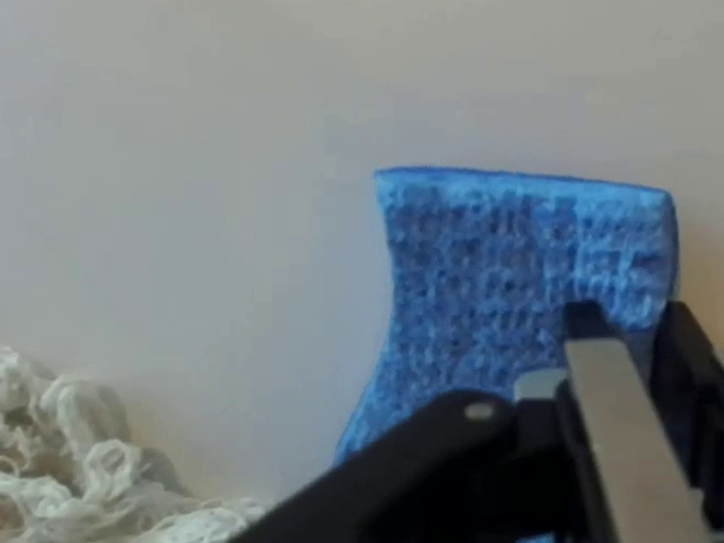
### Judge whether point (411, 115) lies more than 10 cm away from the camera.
Yes

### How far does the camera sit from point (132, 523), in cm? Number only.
19.4

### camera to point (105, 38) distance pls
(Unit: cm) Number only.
20.1

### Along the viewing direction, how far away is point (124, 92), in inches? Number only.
7.9

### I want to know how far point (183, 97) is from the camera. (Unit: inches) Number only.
7.8

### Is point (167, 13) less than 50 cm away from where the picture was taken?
Yes

